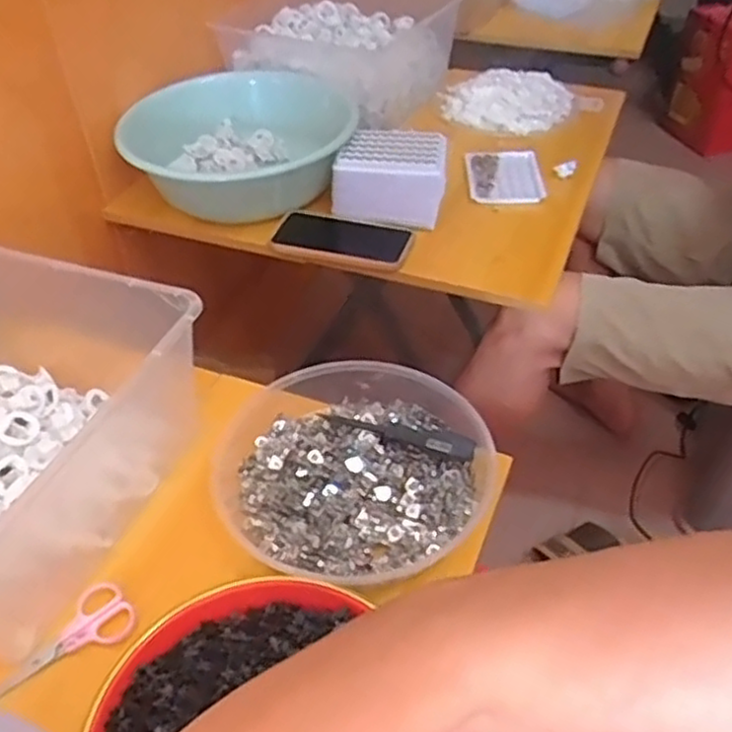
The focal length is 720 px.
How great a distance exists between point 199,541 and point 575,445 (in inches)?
34.05

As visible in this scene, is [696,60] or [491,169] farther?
[696,60]

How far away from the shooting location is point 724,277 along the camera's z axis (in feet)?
3.394

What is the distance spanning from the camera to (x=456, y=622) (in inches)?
9.63

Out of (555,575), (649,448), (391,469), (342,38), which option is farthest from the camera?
(649,448)

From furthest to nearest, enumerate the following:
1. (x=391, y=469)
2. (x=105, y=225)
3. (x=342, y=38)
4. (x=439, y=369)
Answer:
1. (x=439, y=369)
2. (x=342, y=38)
3. (x=105, y=225)
4. (x=391, y=469)

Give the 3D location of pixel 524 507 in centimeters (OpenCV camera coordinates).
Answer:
(25.2, 22.5, 114.2)

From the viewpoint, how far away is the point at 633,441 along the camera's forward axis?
1.314m

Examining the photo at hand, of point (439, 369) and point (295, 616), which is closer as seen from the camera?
point (295, 616)

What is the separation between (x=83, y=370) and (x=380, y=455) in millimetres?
337

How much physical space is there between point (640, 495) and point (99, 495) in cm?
87.1

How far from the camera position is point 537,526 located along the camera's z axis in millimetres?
1129

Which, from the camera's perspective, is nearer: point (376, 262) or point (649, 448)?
point (376, 262)

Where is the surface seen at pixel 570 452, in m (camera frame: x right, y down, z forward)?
(0.361, 0.152, 1.268)

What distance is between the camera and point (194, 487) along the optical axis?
0.606 m

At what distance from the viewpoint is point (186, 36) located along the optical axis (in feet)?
3.308

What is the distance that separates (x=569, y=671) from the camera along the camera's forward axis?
0.220 metres

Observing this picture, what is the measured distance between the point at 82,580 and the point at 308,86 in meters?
0.692

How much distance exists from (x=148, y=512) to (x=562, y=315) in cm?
51.1

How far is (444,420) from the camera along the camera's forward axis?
26.00 inches

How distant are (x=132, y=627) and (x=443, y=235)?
0.568 meters

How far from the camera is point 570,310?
843 mm

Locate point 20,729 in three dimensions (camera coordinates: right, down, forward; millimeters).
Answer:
(-179, 188, 373)
